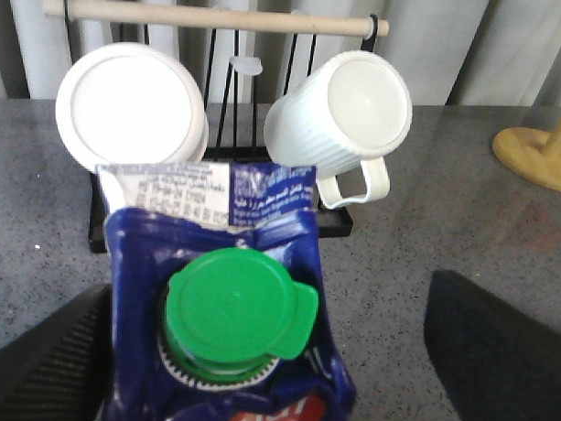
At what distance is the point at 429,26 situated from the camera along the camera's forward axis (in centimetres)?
56.4

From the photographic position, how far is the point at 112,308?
104mm

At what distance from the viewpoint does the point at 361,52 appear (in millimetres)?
304

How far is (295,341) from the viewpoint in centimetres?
10.2

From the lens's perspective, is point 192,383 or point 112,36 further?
point 112,36

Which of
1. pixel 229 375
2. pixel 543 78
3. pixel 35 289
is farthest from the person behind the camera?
pixel 543 78

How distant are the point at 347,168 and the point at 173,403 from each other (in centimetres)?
24.0

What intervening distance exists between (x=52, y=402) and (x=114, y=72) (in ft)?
0.757

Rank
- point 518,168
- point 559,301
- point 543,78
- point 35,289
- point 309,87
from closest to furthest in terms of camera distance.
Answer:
point 309,87, point 35,289, point 559,301, point 518,168, point 543,78

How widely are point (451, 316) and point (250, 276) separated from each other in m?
0.047

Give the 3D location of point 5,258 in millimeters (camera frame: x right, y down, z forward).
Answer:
(-208, 36, 345)

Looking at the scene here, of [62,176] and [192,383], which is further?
[62,176]

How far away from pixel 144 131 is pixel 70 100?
0.144ft

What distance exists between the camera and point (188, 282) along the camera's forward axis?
110 millimetres

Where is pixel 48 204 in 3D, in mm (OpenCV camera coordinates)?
(-201, -5, 393)

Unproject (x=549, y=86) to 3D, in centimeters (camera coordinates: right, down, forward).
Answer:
(40.7, -18.8, 67.5)

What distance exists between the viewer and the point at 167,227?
120mm

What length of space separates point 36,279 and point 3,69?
0.308 m

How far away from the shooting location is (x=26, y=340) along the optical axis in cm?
7.8

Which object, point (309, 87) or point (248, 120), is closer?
point (309, 87)

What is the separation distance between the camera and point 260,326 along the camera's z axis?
0.338 ft

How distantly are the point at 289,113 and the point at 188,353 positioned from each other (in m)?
0.249

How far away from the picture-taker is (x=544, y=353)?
70 mm
